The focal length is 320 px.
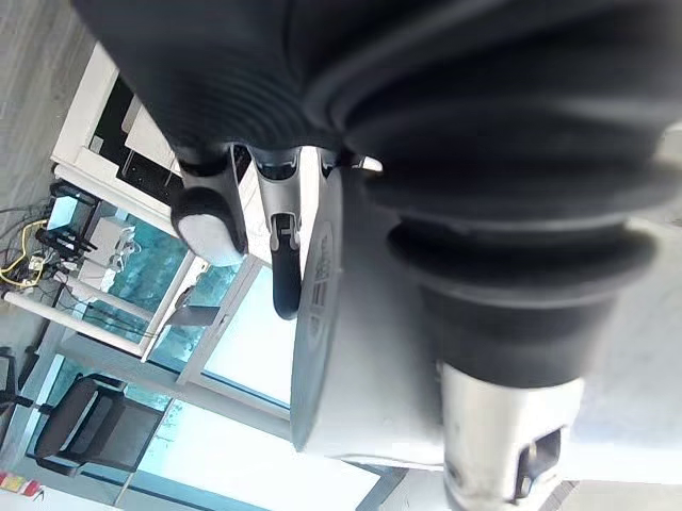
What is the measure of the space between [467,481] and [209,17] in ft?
0.328

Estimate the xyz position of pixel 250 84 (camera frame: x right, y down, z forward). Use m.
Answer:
(-0.019, -0.034, 0.061)

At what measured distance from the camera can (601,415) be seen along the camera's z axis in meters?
0.084

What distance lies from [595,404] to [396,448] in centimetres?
5.3

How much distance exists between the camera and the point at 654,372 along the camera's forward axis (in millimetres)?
86

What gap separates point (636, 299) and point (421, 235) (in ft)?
0.232

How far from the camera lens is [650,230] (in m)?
0.083

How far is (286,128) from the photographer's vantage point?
0.233ft

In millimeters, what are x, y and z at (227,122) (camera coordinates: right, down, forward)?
(-28, -31, 73)

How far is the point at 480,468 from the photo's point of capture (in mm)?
67

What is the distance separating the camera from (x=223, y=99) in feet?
0.217

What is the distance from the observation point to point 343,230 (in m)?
0.080

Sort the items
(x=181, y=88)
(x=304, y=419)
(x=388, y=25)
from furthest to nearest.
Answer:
(x=304, y=419) > (x=181, y=88) > (x=388, y=25)

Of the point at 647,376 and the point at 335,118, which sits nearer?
the point at 335,118

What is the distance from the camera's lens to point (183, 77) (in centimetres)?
6.3

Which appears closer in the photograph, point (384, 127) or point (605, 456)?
point (384, 127)

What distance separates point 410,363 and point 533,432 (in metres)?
0.027

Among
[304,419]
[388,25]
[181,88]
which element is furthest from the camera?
[304,419]

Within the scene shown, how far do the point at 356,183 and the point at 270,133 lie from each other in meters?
0.025

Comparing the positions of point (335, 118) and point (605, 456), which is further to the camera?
point (605, 456)

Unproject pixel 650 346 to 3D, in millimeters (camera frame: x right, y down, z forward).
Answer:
(80, 23, 85)

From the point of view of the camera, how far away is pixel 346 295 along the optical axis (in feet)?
0.251

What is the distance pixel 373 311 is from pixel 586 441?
2.64 inches
